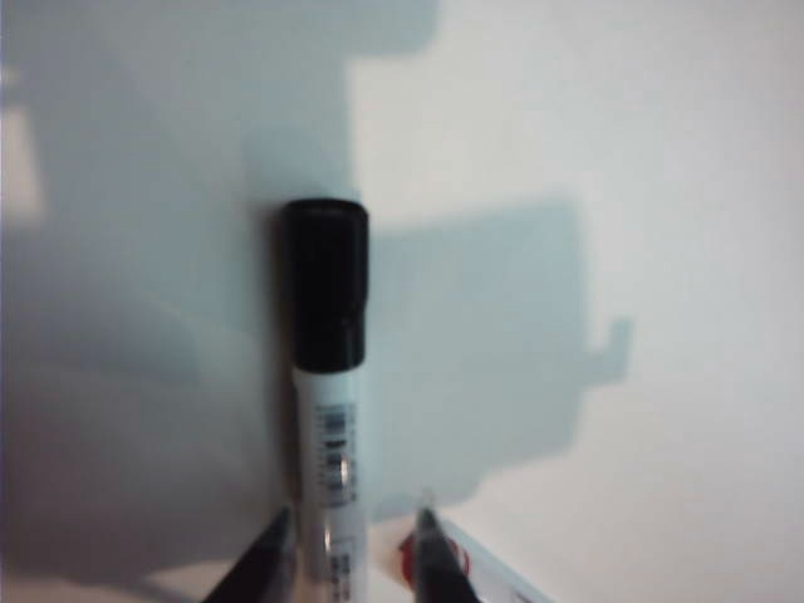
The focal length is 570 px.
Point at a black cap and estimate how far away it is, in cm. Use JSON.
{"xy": [324, 229], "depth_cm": 10.0}
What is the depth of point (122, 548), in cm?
12.4
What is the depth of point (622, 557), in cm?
17.5
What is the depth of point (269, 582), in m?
0.077
